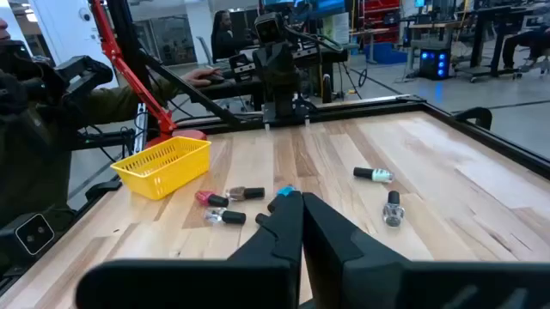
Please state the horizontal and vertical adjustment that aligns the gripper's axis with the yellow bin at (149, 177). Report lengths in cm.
21.1 cm to the left, 13.3 cm down.
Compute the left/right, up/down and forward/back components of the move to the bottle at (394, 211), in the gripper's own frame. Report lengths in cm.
14.6 cm to the right, 14.1 cm down, 21.9 cm forward.
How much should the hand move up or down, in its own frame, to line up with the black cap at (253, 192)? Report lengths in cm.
15.6 cm down.
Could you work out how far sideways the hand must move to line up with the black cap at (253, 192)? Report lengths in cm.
4.5 cm to the left.
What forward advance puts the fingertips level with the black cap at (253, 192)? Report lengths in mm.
Roughly 300 mm.
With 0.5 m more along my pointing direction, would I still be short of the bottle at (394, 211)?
No.
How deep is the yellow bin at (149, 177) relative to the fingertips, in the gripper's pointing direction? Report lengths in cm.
Roughly 30.8 cm.
